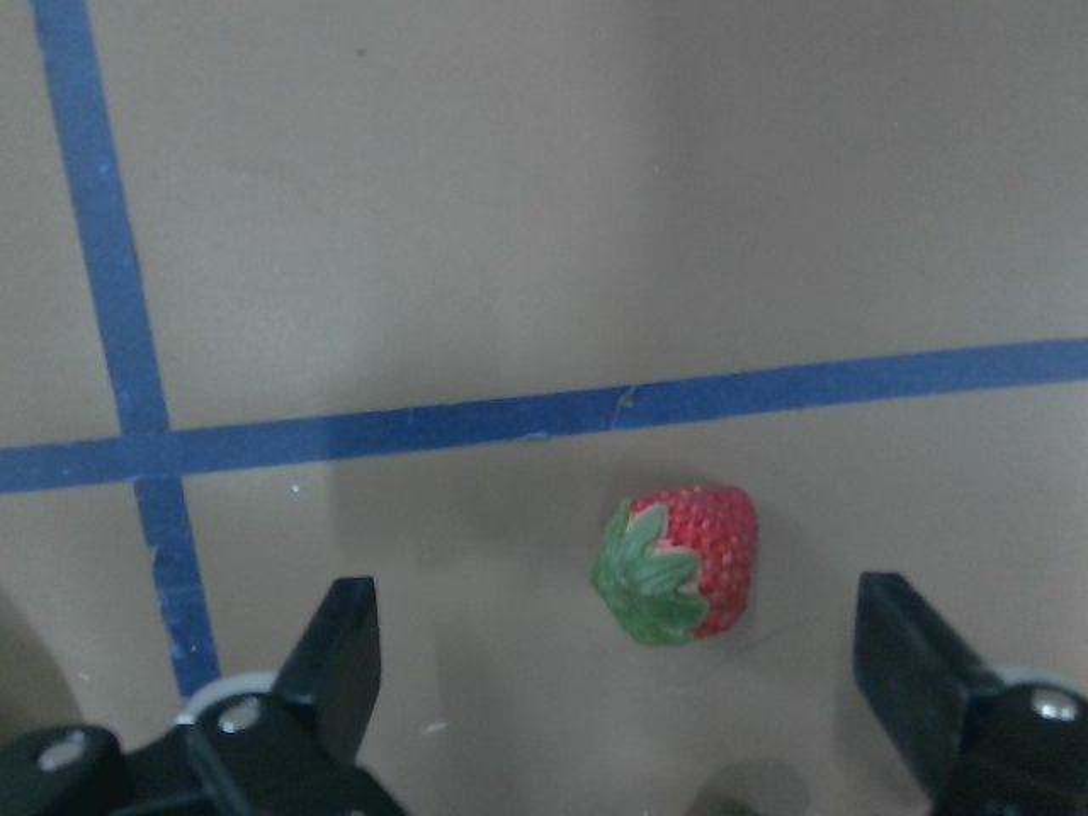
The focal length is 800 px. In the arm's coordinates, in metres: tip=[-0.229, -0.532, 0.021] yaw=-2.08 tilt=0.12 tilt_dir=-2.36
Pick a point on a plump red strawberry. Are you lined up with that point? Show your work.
Plump red strawberry: pixel (677, 551)
Where the gripper would land: (614, 598)
Offset right in the picture ≈ 0.011 m
Offset up in the picture ≈ 0.012 m
Picture right, in the arm's axes = (cos(yaw), sin(yaw)) = (cos(-2.08), sin(-2.08)) = (-0.487, -0.873)
Picture up, in the arm's axes = (-sin(yaw), cos(yaw)) = (0.873, -0.487)
Move = offset right × picture right + offset up × picture up = 0.011 × (-0.487, -0.873) + 0.012 × (0.873, -0.487) = (0.005, -0.015) m
Target = tip + move = (-0.229, -0.532) + (0.005, -0.015) = (-0.224, -0.547) m
Length of the move = √(0.005² + (-0.015)²) = 0.016 m
Lined up (within 0.02 m)? 0.016 < 0.02, so yes
